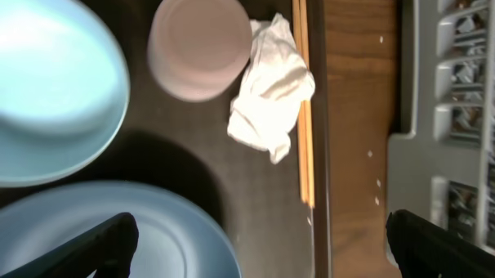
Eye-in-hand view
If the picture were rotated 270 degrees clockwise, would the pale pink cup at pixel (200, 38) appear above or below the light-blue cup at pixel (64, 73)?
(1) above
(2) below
1
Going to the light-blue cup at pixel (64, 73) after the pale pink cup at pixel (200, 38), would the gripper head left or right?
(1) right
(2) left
2
